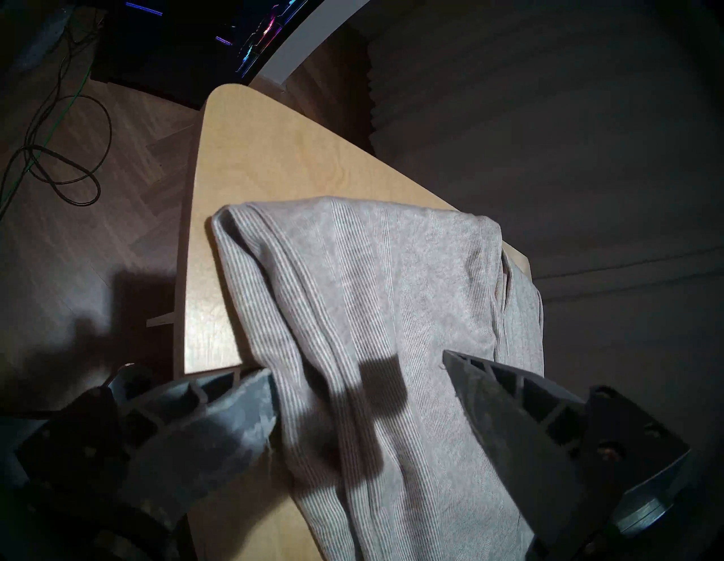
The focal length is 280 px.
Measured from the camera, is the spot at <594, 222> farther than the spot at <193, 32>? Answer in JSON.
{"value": true}
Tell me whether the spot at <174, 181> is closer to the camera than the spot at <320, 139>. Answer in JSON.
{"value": false}
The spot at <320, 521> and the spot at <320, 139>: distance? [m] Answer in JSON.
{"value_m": 0.18}
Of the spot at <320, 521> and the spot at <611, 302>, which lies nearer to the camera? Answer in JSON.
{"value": "spot at <320, 521>"}
